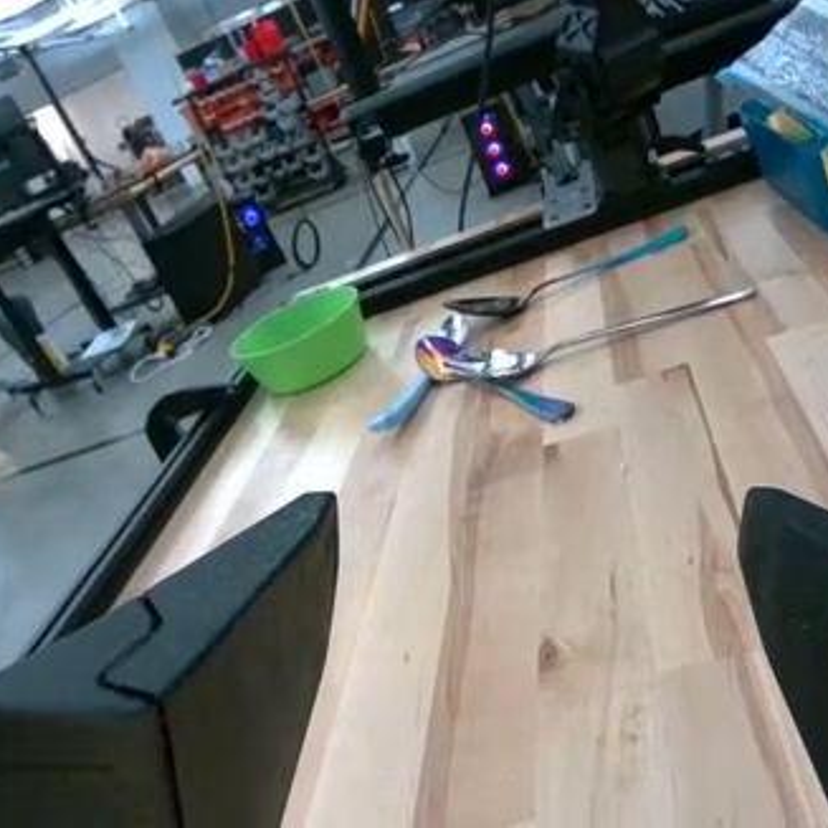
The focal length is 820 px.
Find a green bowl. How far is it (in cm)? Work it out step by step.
Position in the image: (302, 345)
Endpoints: (252, 372), (361, 312)
Apparent size = √((361 - 252)² + (372 - 312)²) = 124 px
Physical size ≈ 10.5 cm
Distance = focal length · physical size / apparent size = 820 · 10.5 / 124 = 69.4 cm
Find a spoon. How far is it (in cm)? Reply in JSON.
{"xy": [495, 307], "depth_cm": 66.2}
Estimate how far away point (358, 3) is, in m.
1.304
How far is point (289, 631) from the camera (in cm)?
8.6
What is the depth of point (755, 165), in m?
0.724
